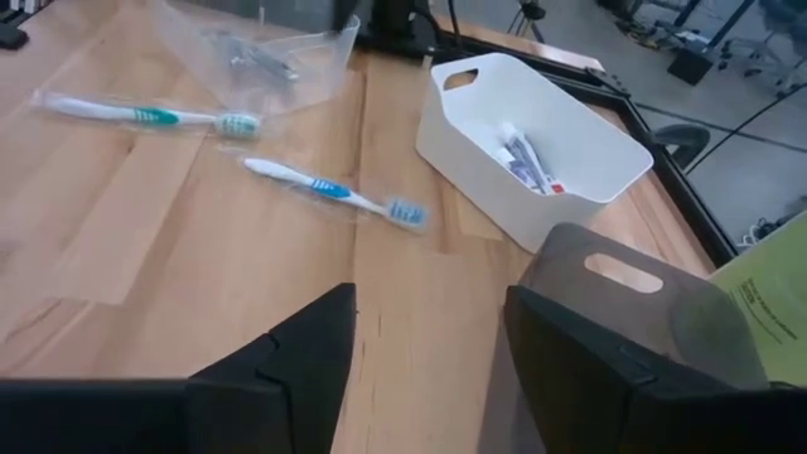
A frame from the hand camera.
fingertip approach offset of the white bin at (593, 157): 31.9 centimetres
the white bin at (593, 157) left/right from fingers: right 18.6 centimetres
